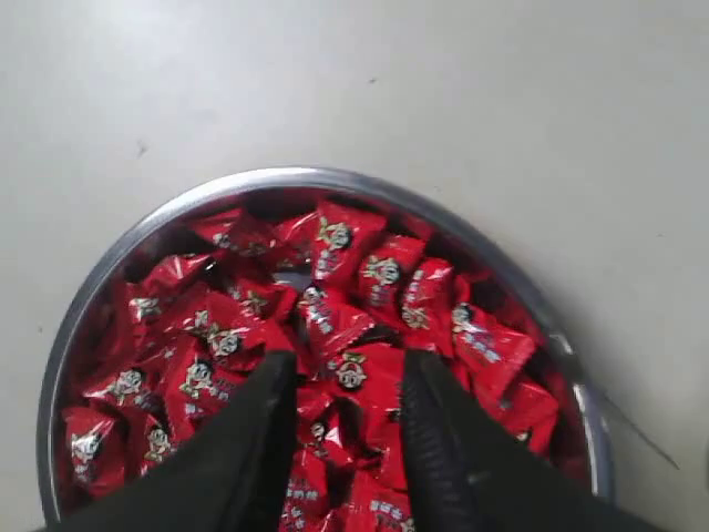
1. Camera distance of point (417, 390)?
0.100 m
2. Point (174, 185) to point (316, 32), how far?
0.102 m
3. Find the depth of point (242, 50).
0.268 m
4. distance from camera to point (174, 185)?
0.273 m
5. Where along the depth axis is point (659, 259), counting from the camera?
0.218 m
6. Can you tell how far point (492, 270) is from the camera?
0.199 m
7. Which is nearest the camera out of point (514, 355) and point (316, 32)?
point (514, 355)
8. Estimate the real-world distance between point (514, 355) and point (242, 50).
0.189 m
